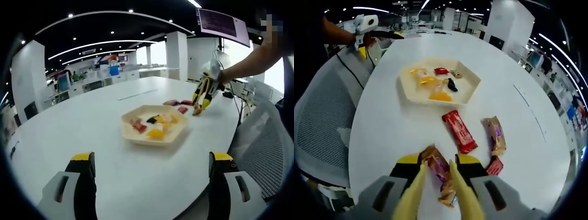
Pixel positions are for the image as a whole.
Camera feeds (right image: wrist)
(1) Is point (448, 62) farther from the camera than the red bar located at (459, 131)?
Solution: Yes
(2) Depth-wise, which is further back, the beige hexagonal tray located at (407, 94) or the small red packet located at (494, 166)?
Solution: beige hexagonal tray
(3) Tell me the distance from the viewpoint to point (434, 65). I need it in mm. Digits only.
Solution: 297
